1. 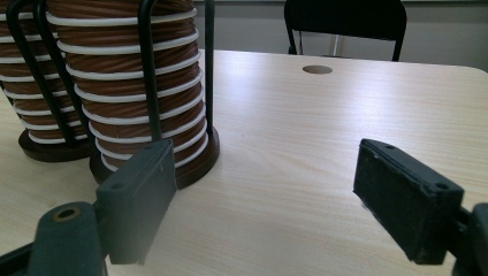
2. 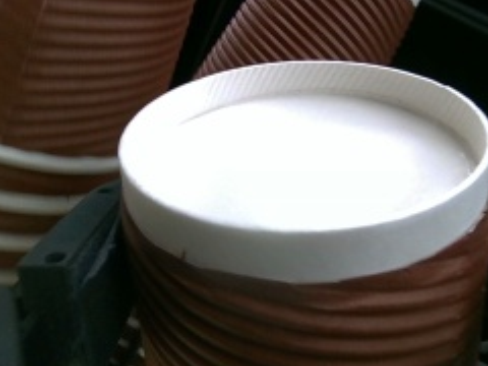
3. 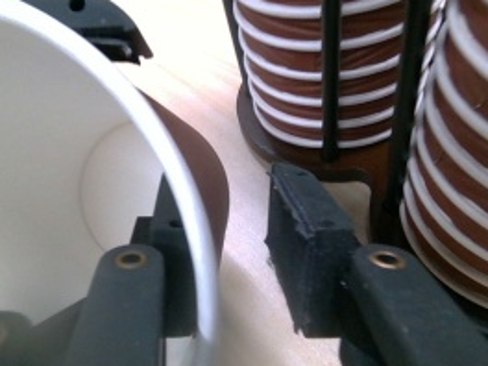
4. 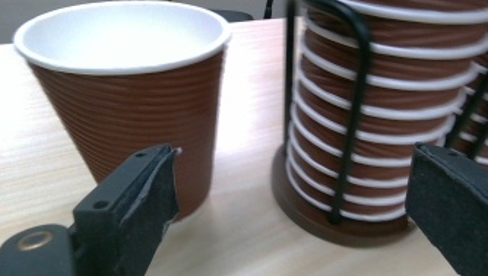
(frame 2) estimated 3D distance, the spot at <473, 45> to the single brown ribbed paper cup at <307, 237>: 129 cm
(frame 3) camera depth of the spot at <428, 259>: 16 cm
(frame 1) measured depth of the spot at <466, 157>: 21 cm
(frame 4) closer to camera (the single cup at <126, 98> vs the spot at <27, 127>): the single cup at <126, 98>
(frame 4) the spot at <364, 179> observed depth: 16 cm
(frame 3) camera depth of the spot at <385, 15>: 15 cm
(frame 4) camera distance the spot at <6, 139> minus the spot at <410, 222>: 7 cm
